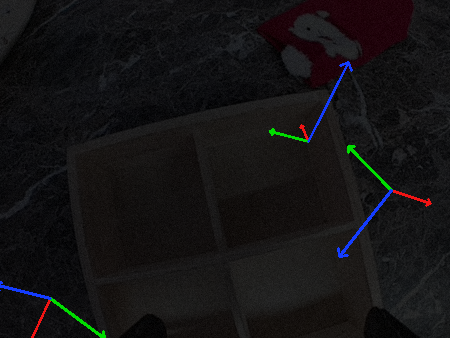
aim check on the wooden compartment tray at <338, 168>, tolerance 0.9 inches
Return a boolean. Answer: False
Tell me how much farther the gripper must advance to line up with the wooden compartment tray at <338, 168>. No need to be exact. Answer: About 3 inches
